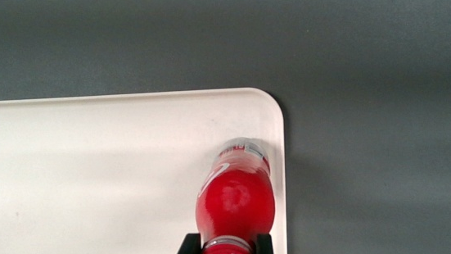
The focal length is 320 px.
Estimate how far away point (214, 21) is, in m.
0.31
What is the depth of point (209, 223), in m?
0.16
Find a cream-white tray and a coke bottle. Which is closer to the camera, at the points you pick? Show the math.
Cream-white tray: pixel (92, 192), depth ~ 34.4 cm
Coke bottle: pixel (233, 204), depth ~ 16.9 cm
Depths: 16.9 < 34.4
Closer: coke bottle
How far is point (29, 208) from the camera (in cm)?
35.4
